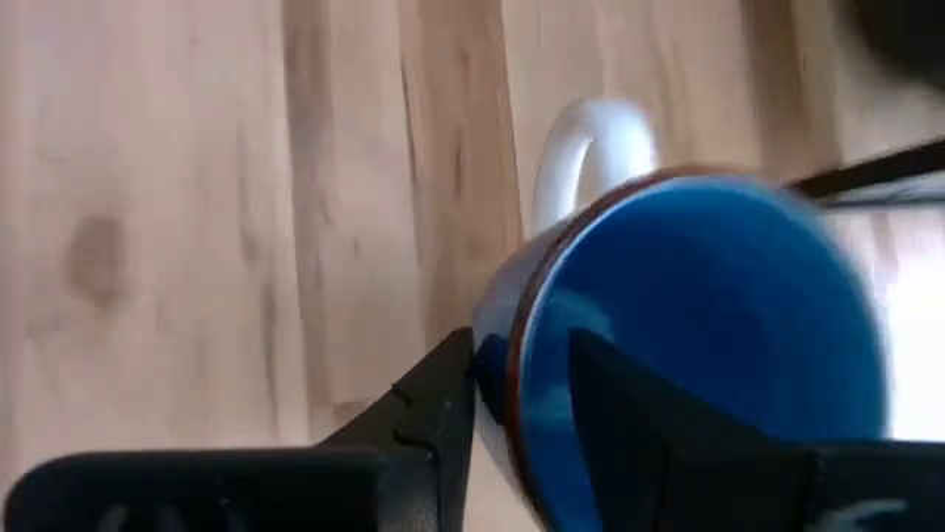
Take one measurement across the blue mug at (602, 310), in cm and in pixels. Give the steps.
Physical size ≈ 7.9 cm
Endpoints: (478, 351), (829, 237)
Apparent size = √((829 - 478)² + (351 - 237)²) = 369 px
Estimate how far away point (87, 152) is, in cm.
16.6
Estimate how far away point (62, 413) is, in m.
0.157
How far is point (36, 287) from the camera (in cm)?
15.9
